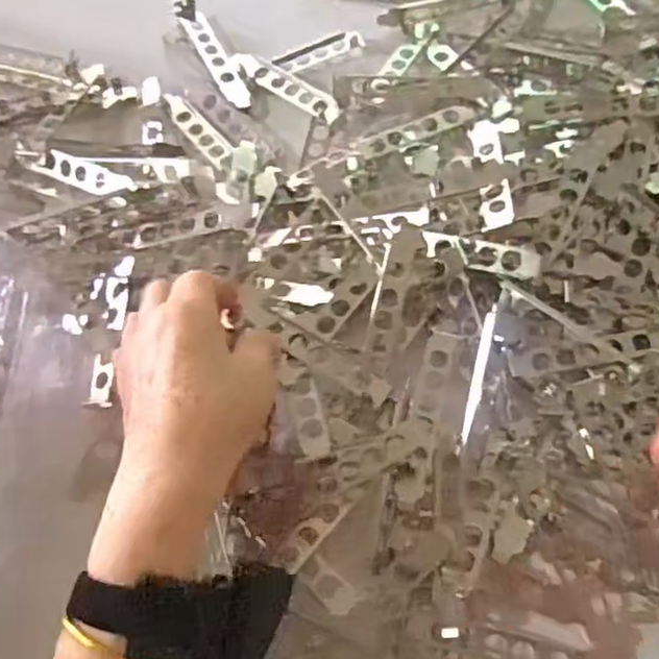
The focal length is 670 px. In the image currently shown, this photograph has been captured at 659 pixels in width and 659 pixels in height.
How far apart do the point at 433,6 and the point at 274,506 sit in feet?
1.482

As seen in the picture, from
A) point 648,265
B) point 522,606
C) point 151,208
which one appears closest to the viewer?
point 522,606

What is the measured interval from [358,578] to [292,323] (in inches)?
6.45

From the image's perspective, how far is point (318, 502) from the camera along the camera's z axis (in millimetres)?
397

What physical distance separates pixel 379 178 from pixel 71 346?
0.253m

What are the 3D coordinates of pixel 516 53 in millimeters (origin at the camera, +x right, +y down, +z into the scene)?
(148, -213, 551)

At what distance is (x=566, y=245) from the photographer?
0.448 meters

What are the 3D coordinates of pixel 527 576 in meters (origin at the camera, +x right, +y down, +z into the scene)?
(0.115, 0.144, 0.375)

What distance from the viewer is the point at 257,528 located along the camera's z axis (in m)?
0.389

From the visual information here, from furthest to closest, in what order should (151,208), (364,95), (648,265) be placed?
1. (364,95)
2. (151,208)
3. (648,265)

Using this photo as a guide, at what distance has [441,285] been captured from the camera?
459 mm

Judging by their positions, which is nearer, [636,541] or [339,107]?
[636,541]

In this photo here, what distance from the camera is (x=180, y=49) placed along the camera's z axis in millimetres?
601

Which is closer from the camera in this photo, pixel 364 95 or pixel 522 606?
pixel 522 606

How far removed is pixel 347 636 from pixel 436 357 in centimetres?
18.4

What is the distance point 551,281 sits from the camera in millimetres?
448

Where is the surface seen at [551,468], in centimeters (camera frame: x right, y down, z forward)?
(13.5, 8.5, 39.8)

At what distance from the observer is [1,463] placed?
1.304 feet

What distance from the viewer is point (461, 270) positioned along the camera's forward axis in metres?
0.458

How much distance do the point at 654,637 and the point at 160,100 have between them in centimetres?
52.4

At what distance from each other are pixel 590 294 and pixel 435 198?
0.126m

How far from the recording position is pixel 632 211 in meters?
0.461

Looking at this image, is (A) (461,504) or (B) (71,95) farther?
(B) (71,95)
